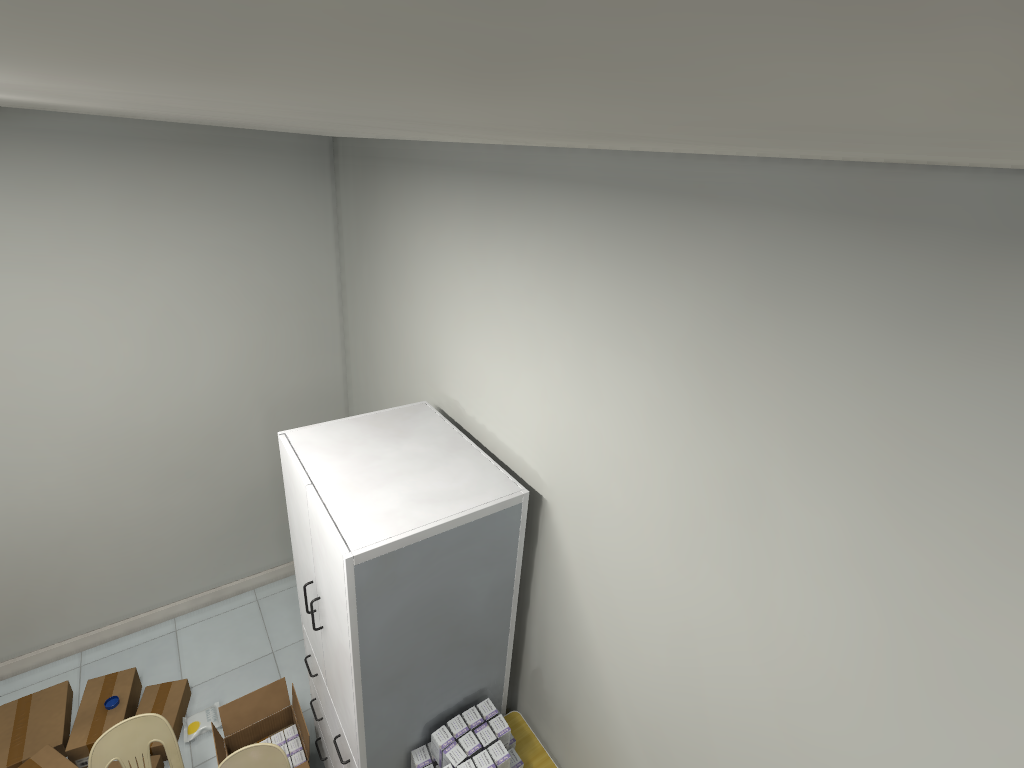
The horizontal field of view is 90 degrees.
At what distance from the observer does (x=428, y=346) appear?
1942mm

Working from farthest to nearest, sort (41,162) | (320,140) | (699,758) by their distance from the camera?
(320,140), (41,162), (699,758)

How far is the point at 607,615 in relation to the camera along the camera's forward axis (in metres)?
1.336

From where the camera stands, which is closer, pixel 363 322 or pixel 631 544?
pixel 631 544

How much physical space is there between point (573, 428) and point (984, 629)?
0.819 meters

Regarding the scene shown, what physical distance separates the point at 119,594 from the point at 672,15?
11.309 ft

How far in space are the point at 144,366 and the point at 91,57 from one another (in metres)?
2.496

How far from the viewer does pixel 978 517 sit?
665 millimetres

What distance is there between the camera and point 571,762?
1.618 metres

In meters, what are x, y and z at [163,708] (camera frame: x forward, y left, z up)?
(2.276, 1.557, -1.450)

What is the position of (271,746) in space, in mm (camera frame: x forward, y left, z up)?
(1662, 785, -1183)

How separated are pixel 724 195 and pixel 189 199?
7.305 feet

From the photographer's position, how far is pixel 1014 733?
0.674 m

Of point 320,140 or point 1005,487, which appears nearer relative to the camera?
point 1005,487

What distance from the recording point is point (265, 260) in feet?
7.987

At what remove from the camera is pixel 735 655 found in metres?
1.022

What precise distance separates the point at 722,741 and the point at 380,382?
1.906 metres

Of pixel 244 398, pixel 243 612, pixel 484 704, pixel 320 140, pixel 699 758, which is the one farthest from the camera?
pixel 243 612

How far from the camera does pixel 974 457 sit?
0.657 m

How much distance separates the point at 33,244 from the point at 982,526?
285.6cm

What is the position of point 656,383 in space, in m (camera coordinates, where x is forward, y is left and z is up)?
(1.065, -0.302, 0.001)

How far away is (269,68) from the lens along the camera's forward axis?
0.855 ft
